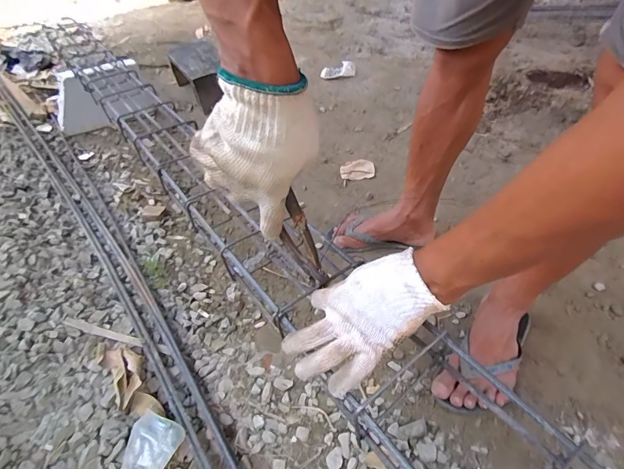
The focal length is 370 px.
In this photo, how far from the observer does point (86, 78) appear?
120.8 centimetres

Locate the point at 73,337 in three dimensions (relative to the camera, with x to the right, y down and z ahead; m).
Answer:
(-0.419, 0.183, 0.678)

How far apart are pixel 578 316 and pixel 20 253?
1113 millimetres

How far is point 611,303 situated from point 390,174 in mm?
605

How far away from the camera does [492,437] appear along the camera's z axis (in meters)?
0.553

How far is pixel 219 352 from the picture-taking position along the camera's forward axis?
28.09 inches

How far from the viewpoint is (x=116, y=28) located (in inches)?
95.01

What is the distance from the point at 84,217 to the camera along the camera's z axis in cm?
97.6

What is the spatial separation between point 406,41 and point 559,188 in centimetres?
190.6

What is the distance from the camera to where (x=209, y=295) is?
827 millimetres

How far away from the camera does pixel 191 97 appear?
1.626 meters

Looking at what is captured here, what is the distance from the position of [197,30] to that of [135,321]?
6.528 feet

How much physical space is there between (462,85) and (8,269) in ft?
2.917

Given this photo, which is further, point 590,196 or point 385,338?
point 385,338

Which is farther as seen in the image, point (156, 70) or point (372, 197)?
point (156, 70)

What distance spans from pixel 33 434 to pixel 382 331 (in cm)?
55.8

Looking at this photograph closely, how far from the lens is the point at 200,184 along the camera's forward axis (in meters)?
0.807

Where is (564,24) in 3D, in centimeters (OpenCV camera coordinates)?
(121.5, -100.7, 175.0)

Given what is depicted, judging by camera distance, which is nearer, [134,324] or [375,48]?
[134,324]

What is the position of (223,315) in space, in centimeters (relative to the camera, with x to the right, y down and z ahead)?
(-18.3, 16.9, 78.4)

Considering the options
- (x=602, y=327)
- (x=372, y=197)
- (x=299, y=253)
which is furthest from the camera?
(x=372, y=197)

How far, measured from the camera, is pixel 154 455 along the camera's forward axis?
1.789 ft

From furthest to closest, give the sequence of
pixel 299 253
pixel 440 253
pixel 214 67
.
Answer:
1. pixel 214 67
2. pixel 299 253
3. pixel 440 253
